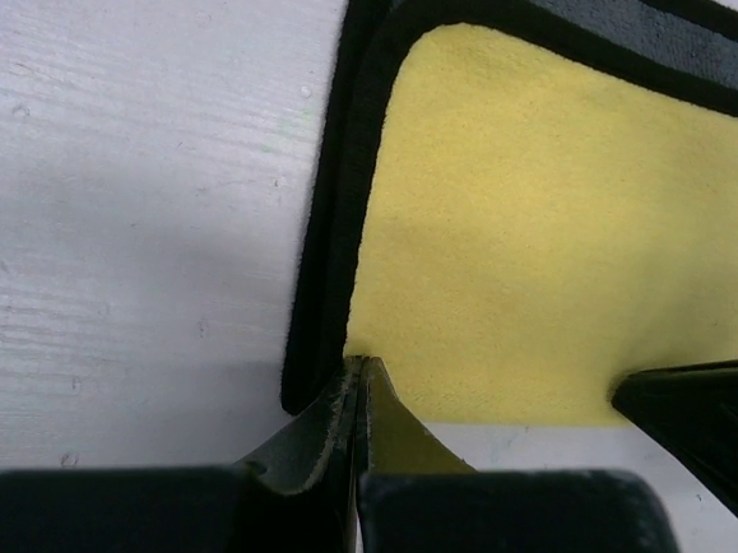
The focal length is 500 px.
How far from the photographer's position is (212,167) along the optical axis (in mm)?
131

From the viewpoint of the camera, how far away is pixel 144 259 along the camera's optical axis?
129 mm

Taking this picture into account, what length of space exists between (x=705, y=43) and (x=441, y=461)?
0.185 m

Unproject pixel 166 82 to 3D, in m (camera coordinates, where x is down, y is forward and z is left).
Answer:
(-0.048, 0.125, 0.050)

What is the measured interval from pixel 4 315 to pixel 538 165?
15.6cm

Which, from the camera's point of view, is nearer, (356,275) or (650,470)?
(356,275)

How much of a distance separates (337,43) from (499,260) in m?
0.082

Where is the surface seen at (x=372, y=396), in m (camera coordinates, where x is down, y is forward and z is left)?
(0.027, 0.110, -0.001)

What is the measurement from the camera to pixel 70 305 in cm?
12.5

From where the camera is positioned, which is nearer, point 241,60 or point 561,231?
point 241,60

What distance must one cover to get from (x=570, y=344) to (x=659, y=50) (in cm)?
10.8

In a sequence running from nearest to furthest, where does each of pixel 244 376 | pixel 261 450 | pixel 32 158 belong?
pixel 261 450
pixel 32 158
pixel 244 376

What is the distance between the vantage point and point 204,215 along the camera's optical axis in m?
0.132

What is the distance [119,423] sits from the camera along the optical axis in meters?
0.133

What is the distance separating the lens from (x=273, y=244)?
0.139 meters

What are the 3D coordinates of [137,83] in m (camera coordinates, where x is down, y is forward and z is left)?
(-0.047, 0.122, 0.056)

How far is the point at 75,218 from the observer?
122mm

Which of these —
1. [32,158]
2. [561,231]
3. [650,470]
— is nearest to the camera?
[32,158]

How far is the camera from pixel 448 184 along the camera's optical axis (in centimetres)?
15.3

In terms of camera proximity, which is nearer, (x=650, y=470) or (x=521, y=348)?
(x=521, y=348)

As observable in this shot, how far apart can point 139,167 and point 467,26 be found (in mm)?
100

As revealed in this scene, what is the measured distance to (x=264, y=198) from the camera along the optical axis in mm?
137

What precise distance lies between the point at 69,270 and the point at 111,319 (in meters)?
0.015
